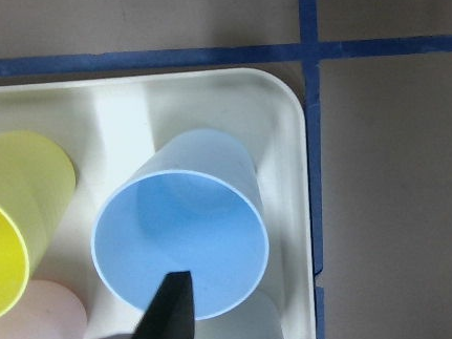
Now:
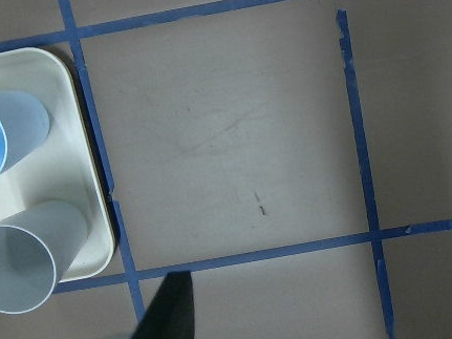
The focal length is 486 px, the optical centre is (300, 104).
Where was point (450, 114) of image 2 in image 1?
out of view
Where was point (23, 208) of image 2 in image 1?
hidden
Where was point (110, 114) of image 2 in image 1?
[340, 174]
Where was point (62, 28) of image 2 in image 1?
[295, 41]
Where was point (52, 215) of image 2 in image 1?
[257, 325]
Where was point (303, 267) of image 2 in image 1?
out of view
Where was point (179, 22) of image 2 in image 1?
out of view
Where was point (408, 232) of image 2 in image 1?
out of view
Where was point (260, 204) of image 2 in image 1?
out of view
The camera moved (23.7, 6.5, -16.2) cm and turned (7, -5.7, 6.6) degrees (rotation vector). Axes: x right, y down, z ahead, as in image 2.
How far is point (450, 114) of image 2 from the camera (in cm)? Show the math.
Same point in image 1: out of view, so can't triangulate
Estimated depth ≈ 44.9 cm
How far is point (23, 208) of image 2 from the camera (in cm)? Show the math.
Same point in image 1: hidden, so can't triangulate
Estimated depth ≈ 46.6 cm
